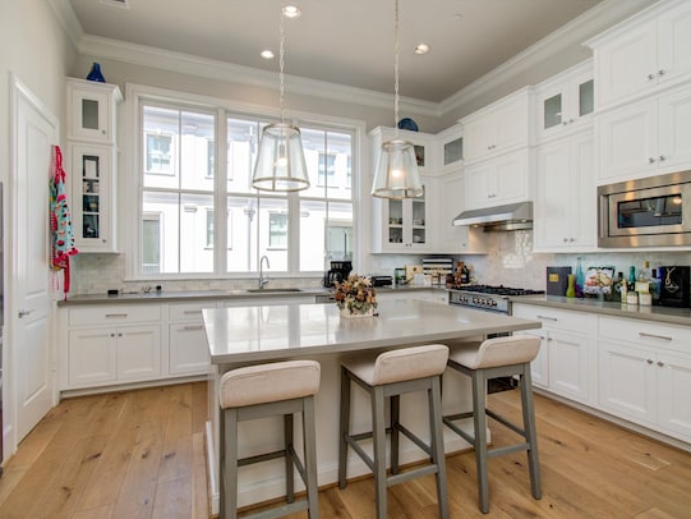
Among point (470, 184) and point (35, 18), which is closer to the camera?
point (35, 18)

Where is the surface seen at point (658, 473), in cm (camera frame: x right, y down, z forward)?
(179, 122, 221)

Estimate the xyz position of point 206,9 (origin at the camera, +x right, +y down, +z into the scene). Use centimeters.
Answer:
(-120, -216, 317)

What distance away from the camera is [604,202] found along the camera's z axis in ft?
9.81

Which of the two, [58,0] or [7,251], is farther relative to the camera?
[58,0]

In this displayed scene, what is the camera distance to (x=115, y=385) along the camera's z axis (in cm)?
331

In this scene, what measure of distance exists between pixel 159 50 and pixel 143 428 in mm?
3595

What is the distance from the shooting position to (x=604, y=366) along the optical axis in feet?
9.31

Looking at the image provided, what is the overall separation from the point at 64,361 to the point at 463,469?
323 centimetres

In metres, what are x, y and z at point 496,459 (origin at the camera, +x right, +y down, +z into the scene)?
(0.94, 1.24, 2.37)

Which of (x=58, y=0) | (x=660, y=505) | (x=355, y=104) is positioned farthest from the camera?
(x=355, y=104)

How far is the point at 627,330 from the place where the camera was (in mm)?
2689

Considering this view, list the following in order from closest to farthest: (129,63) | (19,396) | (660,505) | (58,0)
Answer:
(660,505), (19,396), (58,0), (129,63)

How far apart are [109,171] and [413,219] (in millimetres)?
3414

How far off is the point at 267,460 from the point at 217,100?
371 centimetres

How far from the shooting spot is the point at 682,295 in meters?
2.75

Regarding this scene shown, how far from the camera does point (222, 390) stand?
141 centimetres

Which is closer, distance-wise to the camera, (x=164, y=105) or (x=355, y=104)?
(x=164, y=105)

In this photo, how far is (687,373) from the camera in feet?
7.82

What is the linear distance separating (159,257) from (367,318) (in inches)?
108

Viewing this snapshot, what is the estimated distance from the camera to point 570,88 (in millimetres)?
3367

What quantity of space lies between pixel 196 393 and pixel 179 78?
3.26m

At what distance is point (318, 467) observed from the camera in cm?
204
